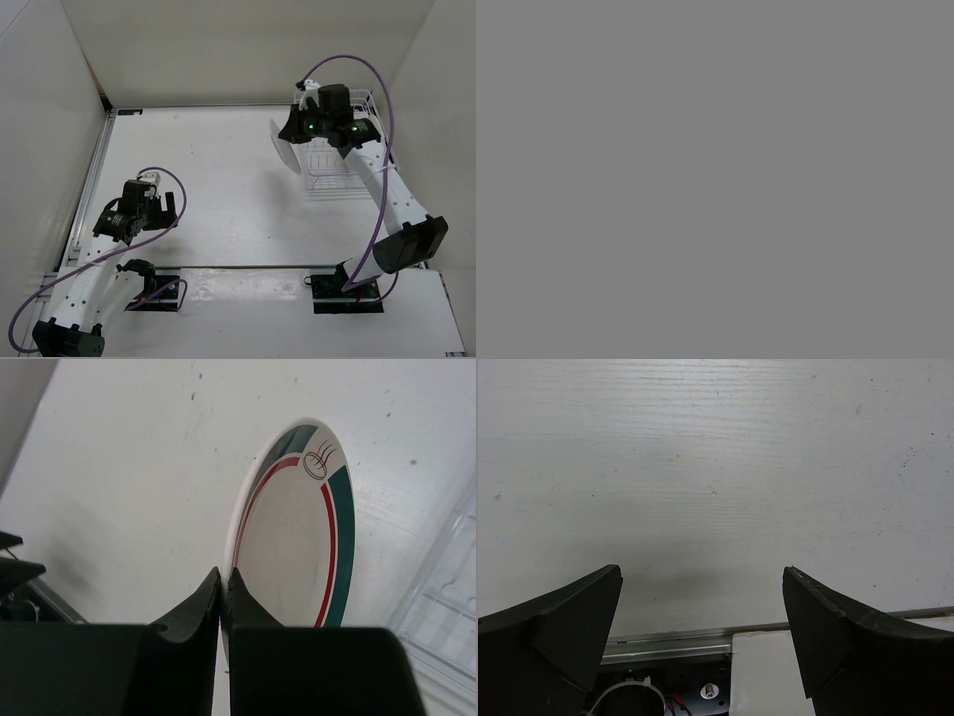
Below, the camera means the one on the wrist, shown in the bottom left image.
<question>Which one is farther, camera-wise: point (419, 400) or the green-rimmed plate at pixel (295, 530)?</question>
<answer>point (419, 400)</answer>
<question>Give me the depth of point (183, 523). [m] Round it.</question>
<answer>approx. 0.48 m</answer>
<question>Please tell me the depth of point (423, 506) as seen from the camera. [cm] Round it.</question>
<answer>approx. 37 cm</answer>
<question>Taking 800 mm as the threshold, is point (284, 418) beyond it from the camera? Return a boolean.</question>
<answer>false</answer>
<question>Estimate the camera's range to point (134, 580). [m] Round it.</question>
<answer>approx. 0.51 m</answer>
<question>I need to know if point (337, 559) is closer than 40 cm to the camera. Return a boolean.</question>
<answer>true</answer>
